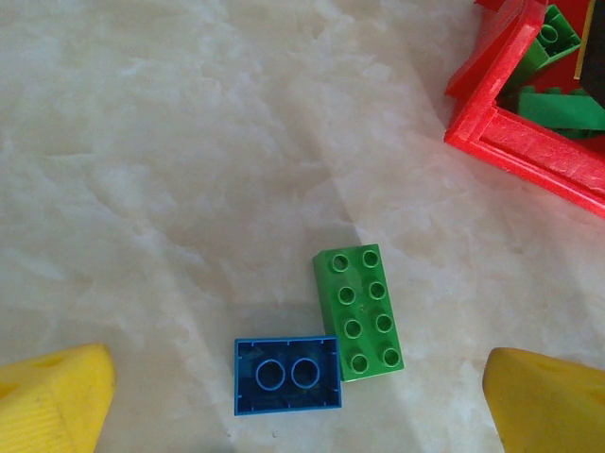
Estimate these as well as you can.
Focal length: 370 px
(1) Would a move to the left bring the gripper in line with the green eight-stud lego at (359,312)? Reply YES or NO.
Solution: NO
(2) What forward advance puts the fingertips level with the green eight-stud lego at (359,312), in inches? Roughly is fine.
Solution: approx. 3 in
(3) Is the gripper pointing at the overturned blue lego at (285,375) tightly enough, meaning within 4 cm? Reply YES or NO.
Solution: NO
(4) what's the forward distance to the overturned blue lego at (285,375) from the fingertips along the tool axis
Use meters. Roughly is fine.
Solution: approx. 0.05 m
